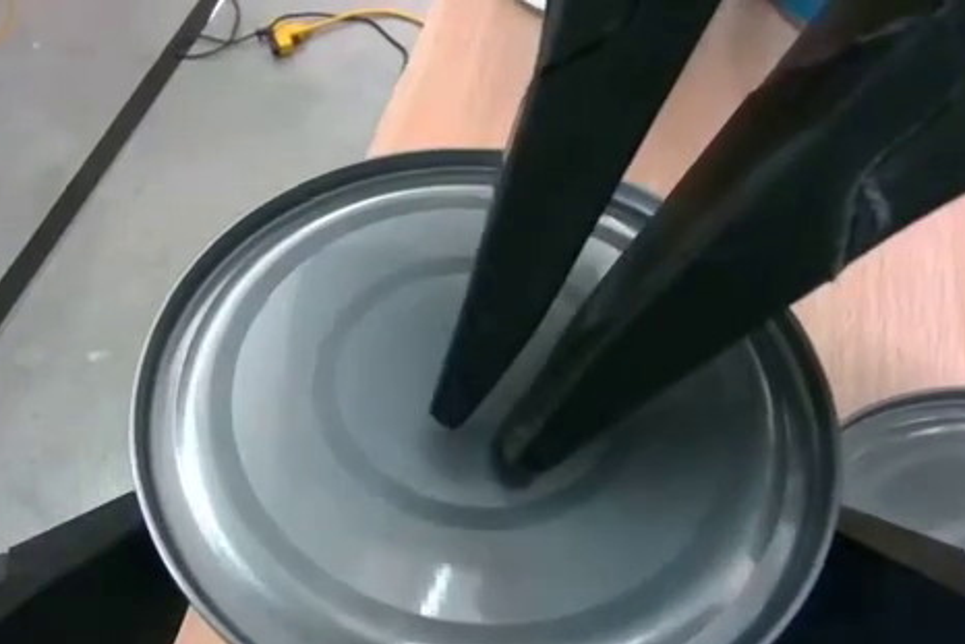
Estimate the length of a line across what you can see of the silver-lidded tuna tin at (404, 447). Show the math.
Actual size ≈ 8.5 cm
Edge pixels: (133, 447), (835, 447)
Size in the image = 835 - 133 = 702 px
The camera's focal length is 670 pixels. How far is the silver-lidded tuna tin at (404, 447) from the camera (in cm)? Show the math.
Distance = focal length · actual size / size in the image = 670 · 8.5 / 702 = 8.1 cm
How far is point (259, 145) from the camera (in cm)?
160.2
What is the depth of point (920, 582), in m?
0.069
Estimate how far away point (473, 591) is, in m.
0.075
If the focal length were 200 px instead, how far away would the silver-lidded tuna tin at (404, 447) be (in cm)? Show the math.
Distance = focal length · actual size / size in the image = 200 · 8.5 / 702 = 2.4 cm
